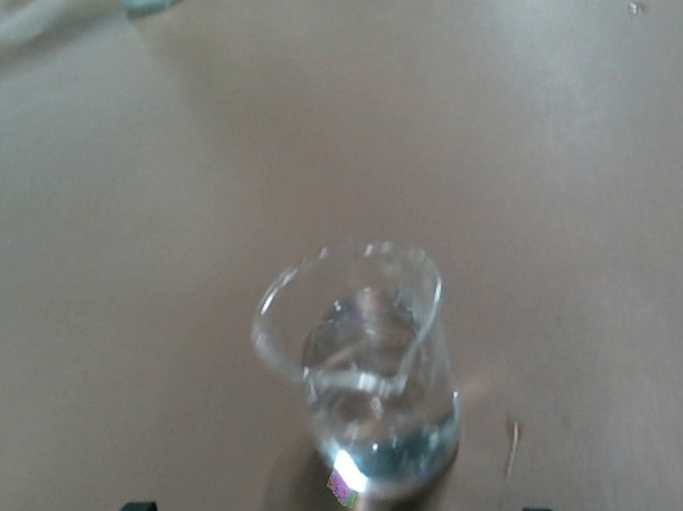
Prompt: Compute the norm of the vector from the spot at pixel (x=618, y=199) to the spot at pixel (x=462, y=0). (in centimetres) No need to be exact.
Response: 25

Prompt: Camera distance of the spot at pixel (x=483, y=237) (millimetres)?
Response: 247

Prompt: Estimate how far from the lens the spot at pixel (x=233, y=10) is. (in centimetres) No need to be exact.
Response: 55

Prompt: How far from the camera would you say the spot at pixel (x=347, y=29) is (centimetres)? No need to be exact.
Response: 45

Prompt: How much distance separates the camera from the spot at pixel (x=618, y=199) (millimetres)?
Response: 243

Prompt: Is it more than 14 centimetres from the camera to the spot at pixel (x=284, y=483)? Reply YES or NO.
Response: YES

